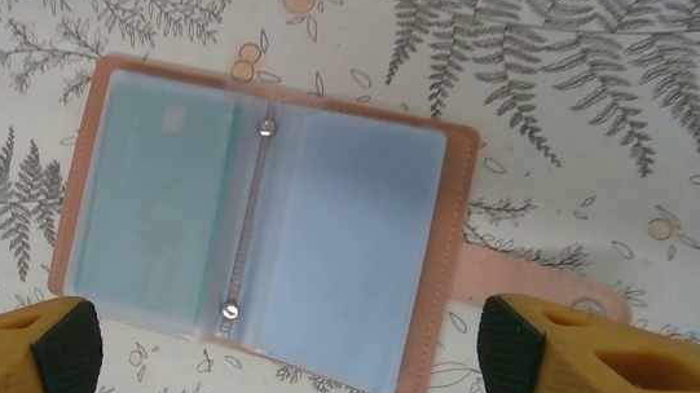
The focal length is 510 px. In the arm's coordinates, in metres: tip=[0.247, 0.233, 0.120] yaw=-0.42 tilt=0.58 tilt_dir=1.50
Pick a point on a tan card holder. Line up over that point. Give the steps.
Tan card holder: at (452, 215)
Going straight down, the gripper lands at: (347, 249)
Gap right in the image ≈ 0.038 m
Gap up in the image ≈ 0.013 m
Image right, in the arm's axes = (cos(yaw), sin(yaw)) = (cos(-0.42), sin(-0.42)) = (0.913, -0.408)
Image up, in the arm's axes = (-sin(yaw), cos(yaw)) = (0.408, 0.913)
Move = gap right · image right + gap up · image up = 0.038 · (0.913, -0.408) + 0.013 · (0.408, 0.913) = (0.040, -0.004) m
Target = tip + move = (0.247, 0.233) + (0.040, -0.004) = (0.287, 0.229) m
Distance to move = √(0.040² + (-0.004)²) = 0.040 m
Lined up already (within 0.02 m)? 0.040 ≥ 0.02, so no
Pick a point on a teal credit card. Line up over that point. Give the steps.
Teal credit card: at (150, 202)
Going straight down, the gripper lands at: (347, 249)
Gap right in the image ≈ -0.078 m
Gap up in the image ≈ 0.018 m
Image right, in the arm's axes = (cos(yaw), sin(yaw)) = (cos(-0.42), sin(-0.42)) = (0.913, -0.408)
Image up, in the arm's axes = (-sin(yaw), cos(yaw)) = (0.408, 0.913)
Move = gap right · image right + gap up · image up = -0.078 · (0.913, -0.408) + 0.018 · (0.408, 0.913) = (-0.064, 0.048) m
Target = tip + move = (0.247, 0.233) + (-0.064, 0.048) = (0.183, 0.281) m
Distance to move = √((-0.064)² + 0.048²) = 0.080 m
Lined up already (within 0.02 m)? 0.080 ≥ 0.02, so no
